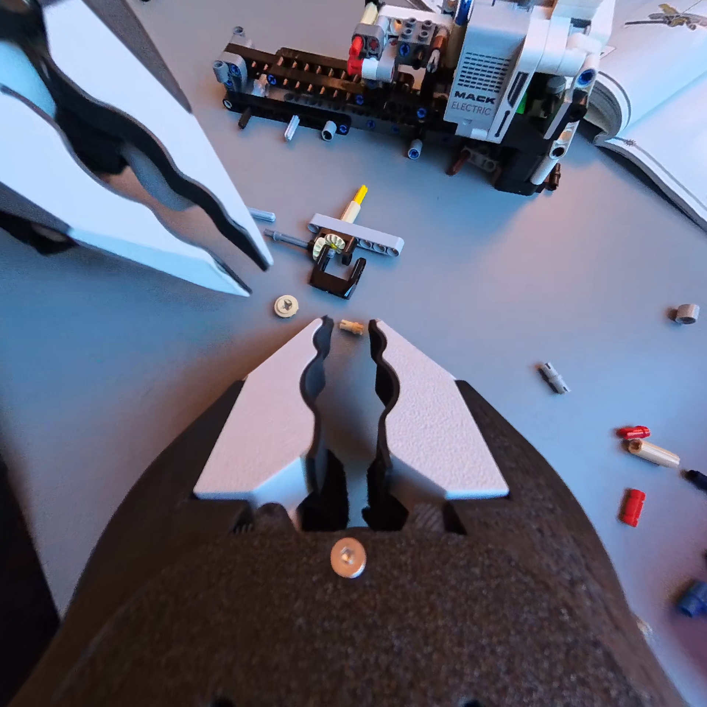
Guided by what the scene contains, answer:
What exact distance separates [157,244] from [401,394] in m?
0.110

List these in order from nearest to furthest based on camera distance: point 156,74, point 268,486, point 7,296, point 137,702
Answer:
point 137,702 < point 268,486 < point 156,74 < point 7,296

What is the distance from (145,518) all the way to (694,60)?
340 millimetres

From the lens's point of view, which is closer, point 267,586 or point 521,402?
point 267,586

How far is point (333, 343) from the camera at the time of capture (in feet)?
0.514

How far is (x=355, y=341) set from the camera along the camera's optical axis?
0.514ft

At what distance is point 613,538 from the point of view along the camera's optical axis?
0.425ft

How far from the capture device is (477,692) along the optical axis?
0.037m

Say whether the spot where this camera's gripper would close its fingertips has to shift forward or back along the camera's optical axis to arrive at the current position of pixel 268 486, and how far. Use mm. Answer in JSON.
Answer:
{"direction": "back", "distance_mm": 87}

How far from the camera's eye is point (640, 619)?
0.379ft

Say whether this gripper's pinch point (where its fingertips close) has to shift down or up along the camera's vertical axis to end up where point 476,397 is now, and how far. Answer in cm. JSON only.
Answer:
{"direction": "down", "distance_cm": 2.8}

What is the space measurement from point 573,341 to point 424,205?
11.2 cm

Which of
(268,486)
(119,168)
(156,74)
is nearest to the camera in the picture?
(268,486)

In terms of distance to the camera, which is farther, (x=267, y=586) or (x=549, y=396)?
(x=549, y=396)

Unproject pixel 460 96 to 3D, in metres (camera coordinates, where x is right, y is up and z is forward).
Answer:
(0.051, 0.122, 0.141)

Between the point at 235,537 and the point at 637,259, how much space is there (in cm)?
22.7

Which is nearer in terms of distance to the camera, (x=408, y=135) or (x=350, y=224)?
(x=350, y=224)

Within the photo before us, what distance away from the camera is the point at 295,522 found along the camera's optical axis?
0.129m

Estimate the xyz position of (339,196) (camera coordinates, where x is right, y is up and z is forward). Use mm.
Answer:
(-8, 96, 181)

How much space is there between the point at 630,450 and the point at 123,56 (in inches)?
10.26

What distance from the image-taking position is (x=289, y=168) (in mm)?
187

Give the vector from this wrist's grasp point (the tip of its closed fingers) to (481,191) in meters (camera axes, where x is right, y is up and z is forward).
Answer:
(0.078, 0.083, 0.027)

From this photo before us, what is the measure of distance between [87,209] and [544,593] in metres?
0.161

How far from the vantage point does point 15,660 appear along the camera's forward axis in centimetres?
11.9

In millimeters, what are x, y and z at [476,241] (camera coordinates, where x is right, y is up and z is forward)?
(71, 64, 170)

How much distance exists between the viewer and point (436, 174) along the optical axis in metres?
0.183

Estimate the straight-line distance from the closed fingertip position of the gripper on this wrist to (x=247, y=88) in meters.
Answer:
0.182
